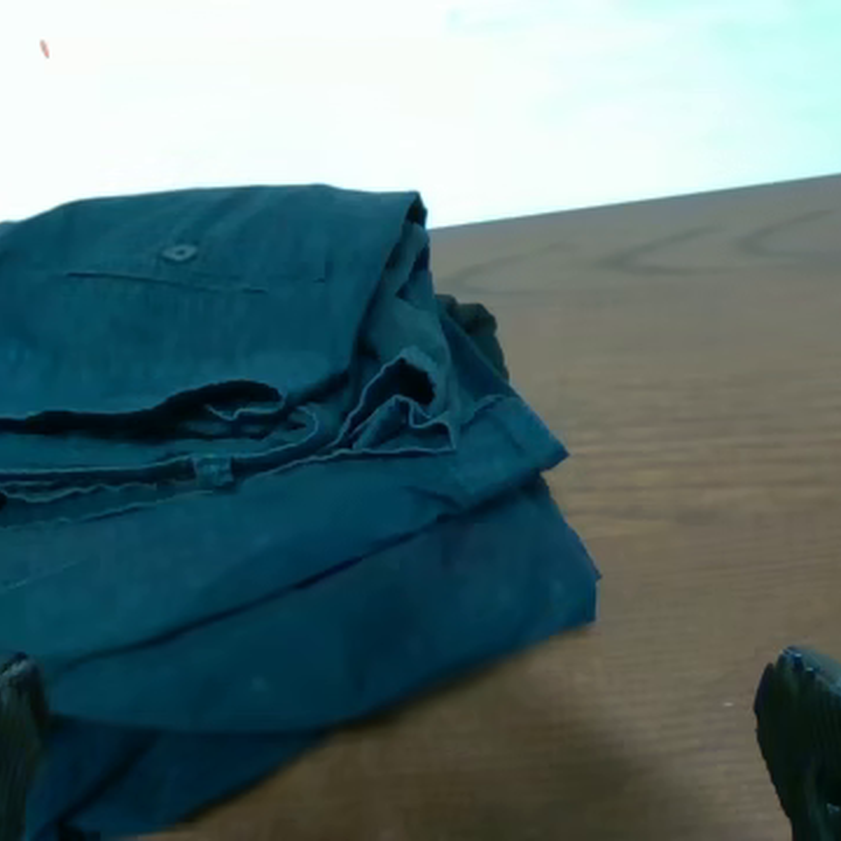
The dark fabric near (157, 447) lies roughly 0.171 m from the fingertips.
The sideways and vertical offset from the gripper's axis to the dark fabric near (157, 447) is 0.079 m left and 0.043 m down.
